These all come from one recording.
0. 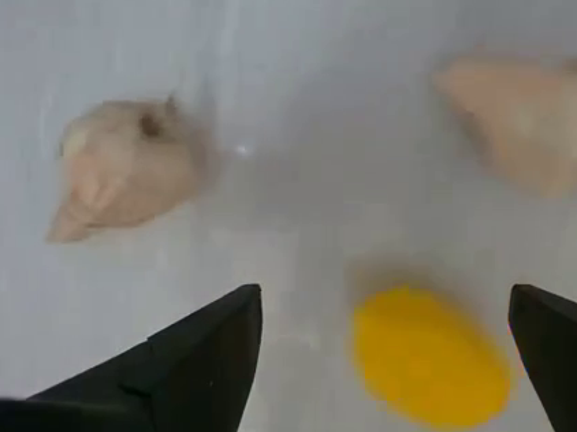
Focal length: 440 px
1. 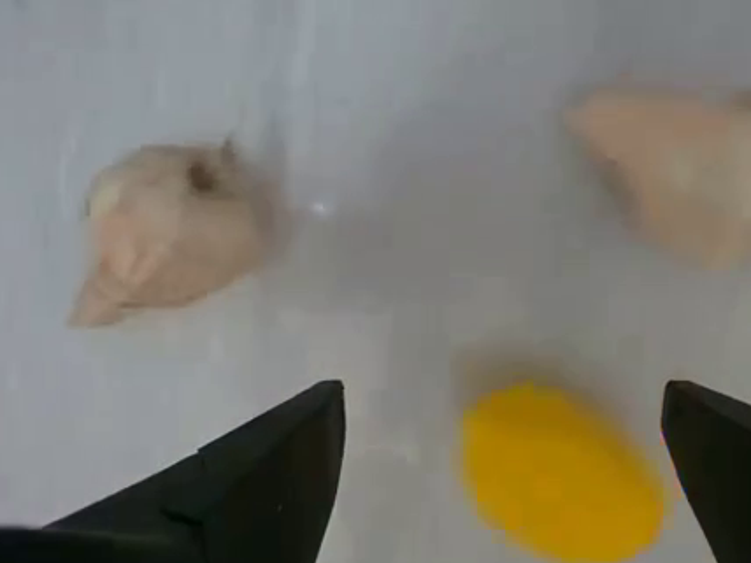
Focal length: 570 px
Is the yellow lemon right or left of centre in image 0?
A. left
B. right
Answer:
B
